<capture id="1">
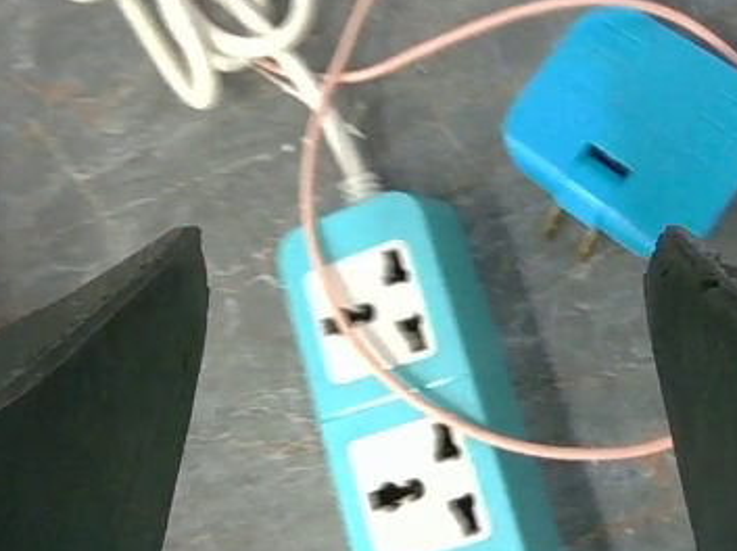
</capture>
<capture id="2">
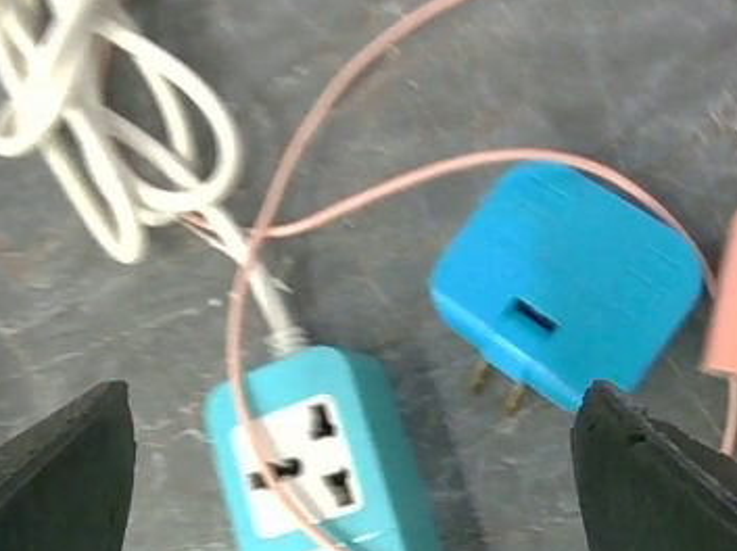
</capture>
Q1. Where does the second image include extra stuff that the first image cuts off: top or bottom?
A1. top

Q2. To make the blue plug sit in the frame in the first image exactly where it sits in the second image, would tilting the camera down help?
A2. no

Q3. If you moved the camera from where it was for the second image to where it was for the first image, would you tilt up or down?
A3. down

